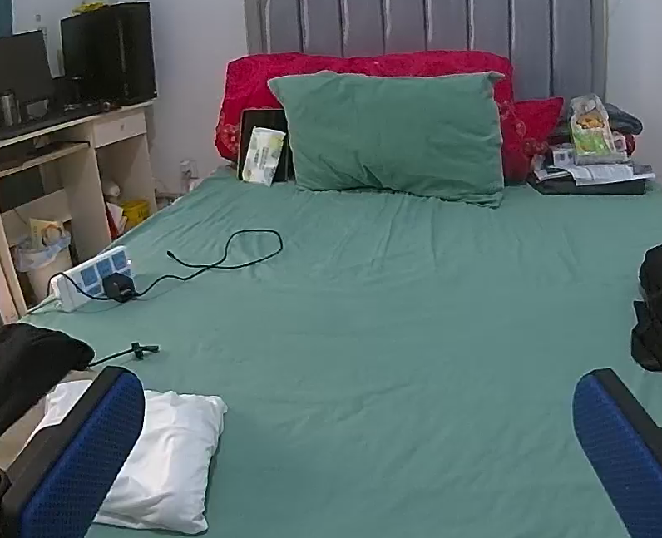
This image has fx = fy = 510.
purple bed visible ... no
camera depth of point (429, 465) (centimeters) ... 54.2
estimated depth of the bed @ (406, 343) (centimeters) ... 76.5
